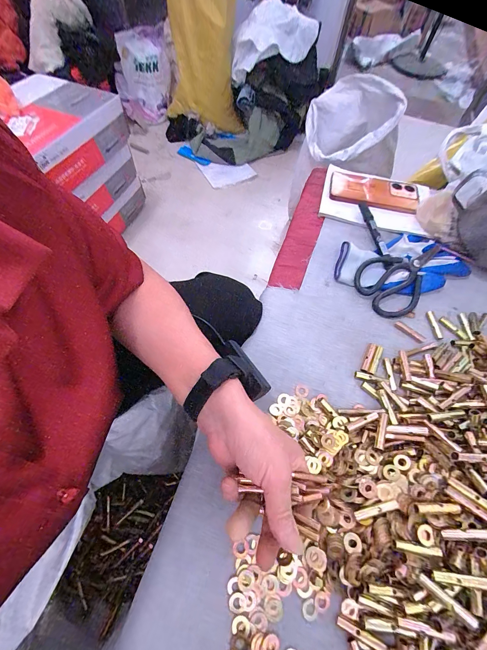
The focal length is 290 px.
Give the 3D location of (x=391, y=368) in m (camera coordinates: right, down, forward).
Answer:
(0.199, 0.059, 0.383)

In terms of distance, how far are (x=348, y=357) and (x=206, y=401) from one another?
0.716 ft

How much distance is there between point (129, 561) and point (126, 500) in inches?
3.62

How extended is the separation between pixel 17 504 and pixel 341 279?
447mm

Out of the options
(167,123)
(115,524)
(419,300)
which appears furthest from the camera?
(167,123)

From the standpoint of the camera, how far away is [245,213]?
110.3cm

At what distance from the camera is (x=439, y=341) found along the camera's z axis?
0.400m

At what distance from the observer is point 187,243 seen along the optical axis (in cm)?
107.8

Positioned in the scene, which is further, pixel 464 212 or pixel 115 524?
pixel 115 524

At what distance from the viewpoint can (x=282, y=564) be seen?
281mm

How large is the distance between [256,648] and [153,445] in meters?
0.269

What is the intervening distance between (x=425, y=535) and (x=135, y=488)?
1.567 ft

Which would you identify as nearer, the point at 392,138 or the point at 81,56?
the point at 392,138

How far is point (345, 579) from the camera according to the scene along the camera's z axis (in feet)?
0.916

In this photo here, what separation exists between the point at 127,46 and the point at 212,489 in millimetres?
1303

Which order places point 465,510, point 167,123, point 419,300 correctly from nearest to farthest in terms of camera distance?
point 465,510 < point 419,300 < point 167,123

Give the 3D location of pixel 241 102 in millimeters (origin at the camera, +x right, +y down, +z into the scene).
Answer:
(-7, -791, 1019)

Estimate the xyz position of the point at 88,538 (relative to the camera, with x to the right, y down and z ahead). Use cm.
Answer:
(-26.3, 36.2, 48.7)

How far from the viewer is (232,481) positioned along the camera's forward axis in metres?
0.259

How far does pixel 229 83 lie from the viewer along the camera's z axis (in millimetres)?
974

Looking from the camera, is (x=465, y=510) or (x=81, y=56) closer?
(x=465, y=510)

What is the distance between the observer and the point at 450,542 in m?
0.271

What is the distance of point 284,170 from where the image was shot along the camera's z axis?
3.784 feet
